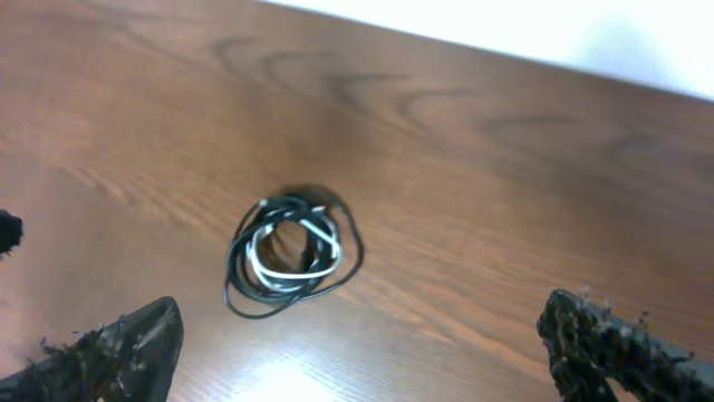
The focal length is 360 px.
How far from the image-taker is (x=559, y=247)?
0.382m

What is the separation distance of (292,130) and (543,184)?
309mm

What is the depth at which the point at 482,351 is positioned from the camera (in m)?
0.367

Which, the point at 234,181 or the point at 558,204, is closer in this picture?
the point at 558,204

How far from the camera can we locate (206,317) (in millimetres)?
423

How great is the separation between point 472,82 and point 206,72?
37.0 cm

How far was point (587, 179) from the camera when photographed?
397 millimetres

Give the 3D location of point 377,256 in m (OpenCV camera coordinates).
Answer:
(0.027, 0.064, 0.411)

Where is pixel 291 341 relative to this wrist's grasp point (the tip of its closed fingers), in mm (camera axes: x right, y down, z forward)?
(-68, 122, 306)

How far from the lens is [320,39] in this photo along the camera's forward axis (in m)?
0.505

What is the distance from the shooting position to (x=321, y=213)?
1.371 ft

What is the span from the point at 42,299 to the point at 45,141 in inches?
9.32

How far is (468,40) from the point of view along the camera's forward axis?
46.0 cm

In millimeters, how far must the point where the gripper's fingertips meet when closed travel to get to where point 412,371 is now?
318

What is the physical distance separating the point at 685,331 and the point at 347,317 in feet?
1.077

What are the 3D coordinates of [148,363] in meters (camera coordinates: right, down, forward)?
(-0.047, 0.037, 0.082)

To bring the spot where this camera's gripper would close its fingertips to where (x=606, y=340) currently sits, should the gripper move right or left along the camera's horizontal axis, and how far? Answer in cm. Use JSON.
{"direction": "right", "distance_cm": 5.0}

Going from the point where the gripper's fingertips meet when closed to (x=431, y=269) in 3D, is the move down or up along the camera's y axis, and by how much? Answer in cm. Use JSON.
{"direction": "down", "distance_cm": 4.2}

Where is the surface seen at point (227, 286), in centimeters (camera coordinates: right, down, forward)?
(-15.0, 10.3, 42.9)

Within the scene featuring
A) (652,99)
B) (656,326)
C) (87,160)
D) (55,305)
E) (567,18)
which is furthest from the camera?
(87,160)

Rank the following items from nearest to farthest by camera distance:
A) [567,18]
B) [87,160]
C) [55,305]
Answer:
[567,18], [55,305], [87,160]

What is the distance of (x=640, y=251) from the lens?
368 millimetres

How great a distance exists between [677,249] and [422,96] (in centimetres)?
31.6

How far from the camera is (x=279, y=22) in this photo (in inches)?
20.68

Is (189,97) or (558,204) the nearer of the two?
(558,204)

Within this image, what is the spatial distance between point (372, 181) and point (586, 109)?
262 mm

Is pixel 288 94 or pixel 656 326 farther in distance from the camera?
pixel 288 94
